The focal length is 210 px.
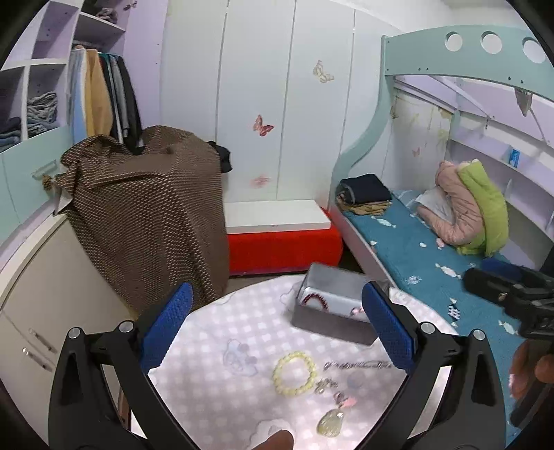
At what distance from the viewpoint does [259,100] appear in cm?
108.1

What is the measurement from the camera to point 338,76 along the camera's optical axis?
1046 mm

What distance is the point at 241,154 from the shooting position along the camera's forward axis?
4.068ft

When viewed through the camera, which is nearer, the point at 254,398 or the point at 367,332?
the point at 254,398

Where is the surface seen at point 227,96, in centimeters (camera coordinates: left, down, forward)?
(28.2, -72.2, 103.4)

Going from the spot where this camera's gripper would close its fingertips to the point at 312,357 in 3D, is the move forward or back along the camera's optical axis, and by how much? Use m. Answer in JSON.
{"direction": "forward", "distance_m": 0.138}

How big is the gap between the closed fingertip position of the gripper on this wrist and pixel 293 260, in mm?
1153

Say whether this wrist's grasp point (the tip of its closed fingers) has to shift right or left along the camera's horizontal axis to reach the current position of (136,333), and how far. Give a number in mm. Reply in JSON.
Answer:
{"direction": "left", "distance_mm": 55}

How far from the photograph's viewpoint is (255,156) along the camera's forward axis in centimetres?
126.1

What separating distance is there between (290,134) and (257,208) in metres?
0.50

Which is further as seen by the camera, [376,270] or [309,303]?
[376,270]

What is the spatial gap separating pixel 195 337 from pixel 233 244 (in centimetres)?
85.2

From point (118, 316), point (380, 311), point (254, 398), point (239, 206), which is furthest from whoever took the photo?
point (239, 206)

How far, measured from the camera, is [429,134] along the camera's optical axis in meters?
1.30

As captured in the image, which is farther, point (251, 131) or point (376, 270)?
point (251, 131)

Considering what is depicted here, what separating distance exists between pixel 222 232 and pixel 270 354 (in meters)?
0.78

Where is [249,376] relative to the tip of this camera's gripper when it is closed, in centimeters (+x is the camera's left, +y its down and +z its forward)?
(3.9, 18.0, 10.7)

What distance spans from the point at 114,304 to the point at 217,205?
676 millimetres

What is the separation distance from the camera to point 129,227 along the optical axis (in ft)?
1.79

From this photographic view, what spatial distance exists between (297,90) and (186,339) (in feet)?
4.20

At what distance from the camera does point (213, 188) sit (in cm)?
83.3

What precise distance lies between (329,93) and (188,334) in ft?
4.44

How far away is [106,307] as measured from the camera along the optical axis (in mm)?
630

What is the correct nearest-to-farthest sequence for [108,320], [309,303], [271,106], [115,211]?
1. [309,303]
2. [115,211]
3. [108,320]
4. [271,106]

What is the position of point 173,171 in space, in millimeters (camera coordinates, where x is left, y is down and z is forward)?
(289, -142, 532)

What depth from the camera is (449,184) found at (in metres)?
1.01

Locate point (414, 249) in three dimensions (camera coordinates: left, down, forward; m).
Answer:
(-0.736, 0.142, 0.960)
